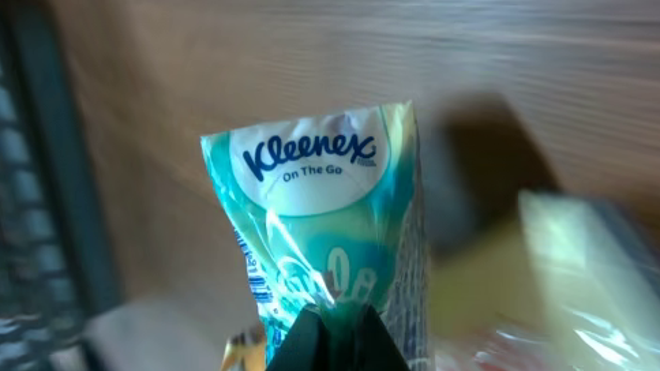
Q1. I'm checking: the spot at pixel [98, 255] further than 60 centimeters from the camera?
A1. No

